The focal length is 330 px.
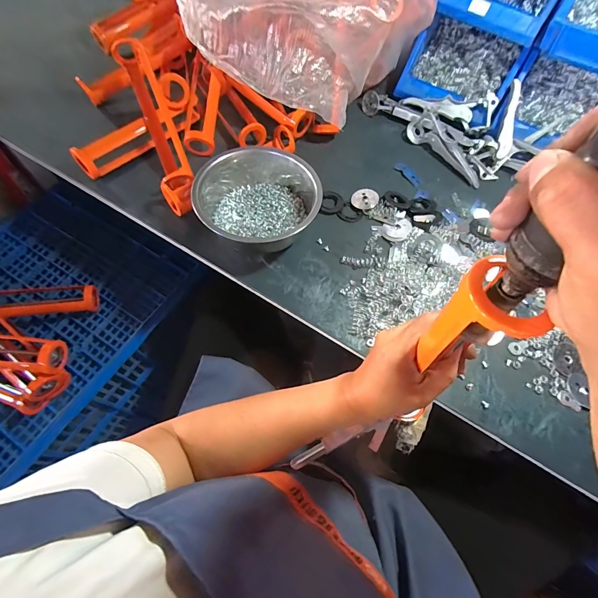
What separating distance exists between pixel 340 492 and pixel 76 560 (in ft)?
1.059

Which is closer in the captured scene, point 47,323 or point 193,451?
point 193,451

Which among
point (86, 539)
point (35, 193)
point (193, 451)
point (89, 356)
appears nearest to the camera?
point (86, 539)

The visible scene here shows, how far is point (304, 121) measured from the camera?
2.031 ft

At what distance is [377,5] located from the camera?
509 mm

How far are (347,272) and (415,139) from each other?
1.147ft

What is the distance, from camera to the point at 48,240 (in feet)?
2.433

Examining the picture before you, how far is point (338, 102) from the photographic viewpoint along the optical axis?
606 mm

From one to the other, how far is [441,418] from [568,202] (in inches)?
30.48

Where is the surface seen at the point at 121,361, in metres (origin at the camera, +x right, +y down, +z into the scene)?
(-0.341, 0.120, 0.642)

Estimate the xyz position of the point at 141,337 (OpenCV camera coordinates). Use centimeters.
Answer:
(-31.1, 7.6, 65.8)

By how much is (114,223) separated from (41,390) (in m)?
0.354

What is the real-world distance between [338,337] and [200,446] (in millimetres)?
224

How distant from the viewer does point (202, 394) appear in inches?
20.11

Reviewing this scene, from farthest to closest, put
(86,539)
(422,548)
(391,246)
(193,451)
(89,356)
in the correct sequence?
(89,356)
(391,246)
(422,548)
(193,451)
(86,539)

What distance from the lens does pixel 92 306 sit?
669 mm

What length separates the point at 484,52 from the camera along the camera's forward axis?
64.5 centimetres

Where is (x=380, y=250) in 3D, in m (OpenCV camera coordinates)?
(0.131, -0.078, 0.537)

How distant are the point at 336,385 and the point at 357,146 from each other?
0.521 m

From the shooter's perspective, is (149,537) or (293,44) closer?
(149,537)

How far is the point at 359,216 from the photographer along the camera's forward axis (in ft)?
1.889

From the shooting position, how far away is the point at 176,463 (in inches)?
12.57

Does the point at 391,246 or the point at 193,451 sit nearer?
the point at 193,451
